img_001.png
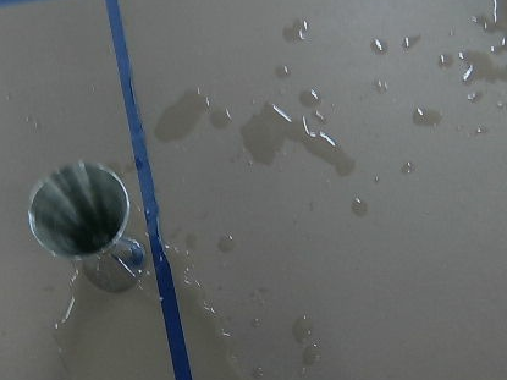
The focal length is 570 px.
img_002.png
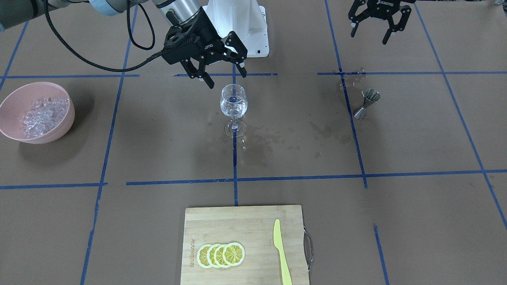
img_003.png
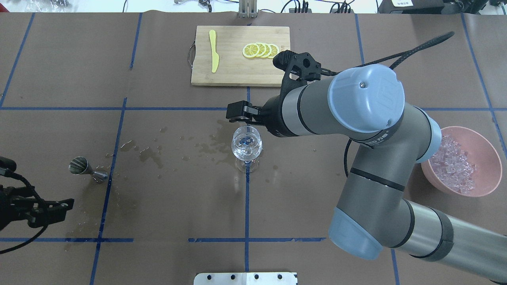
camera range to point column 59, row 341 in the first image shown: 14 inches
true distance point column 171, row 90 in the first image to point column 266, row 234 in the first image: 5 inches
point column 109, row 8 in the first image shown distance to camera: 17 inches
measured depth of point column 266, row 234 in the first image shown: 15 inches
